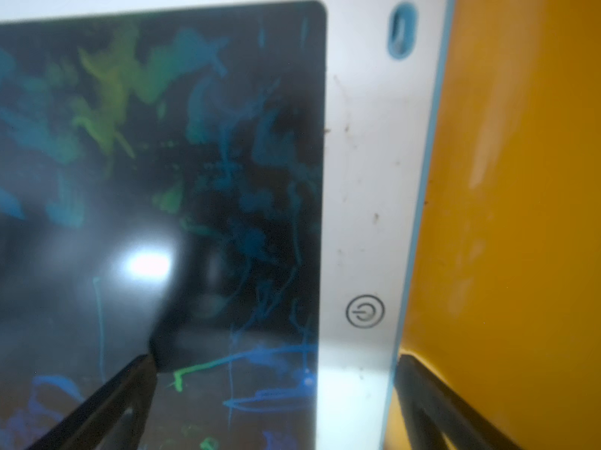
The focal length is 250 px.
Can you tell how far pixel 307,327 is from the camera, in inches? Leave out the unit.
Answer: 3.6
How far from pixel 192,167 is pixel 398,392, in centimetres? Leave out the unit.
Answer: 10.7
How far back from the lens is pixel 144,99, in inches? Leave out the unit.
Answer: 2.6
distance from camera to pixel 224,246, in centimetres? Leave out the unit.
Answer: 8.1
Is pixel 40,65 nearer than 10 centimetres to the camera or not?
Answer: Yes.
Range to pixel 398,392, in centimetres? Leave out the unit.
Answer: 10.1
